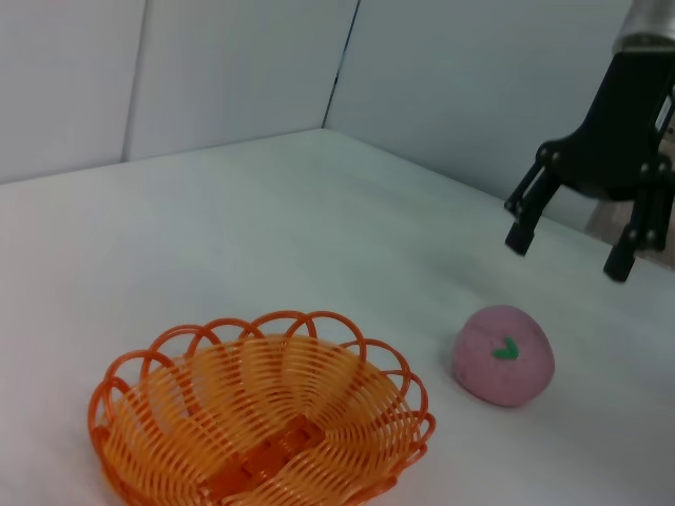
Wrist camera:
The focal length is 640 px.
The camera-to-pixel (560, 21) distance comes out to 76.6 centimeters.
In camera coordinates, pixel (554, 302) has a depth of 58.4 centimeters.
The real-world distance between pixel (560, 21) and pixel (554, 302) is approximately 37.4 centimeters.
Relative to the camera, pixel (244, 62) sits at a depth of 67.8 centimeters.
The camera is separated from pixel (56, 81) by 48.3 centimeters.
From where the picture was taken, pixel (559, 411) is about 42.2 centimeters away.
